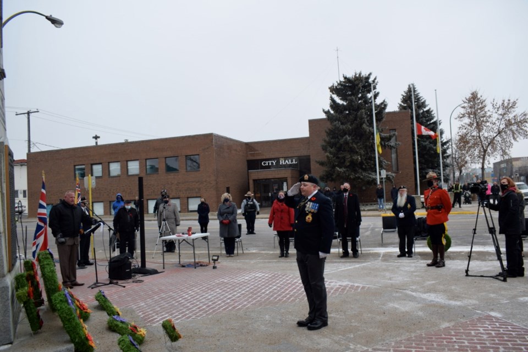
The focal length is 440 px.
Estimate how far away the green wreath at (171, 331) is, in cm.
500.4
